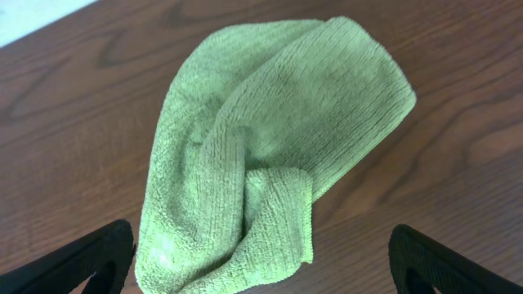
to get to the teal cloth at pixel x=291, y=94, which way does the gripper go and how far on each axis 2.5 centimetres right / 2.0 centimetres up / 14.1 centimetres forward.
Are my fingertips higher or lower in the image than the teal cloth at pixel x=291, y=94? Lower.
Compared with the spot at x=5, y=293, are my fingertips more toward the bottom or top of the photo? Top.
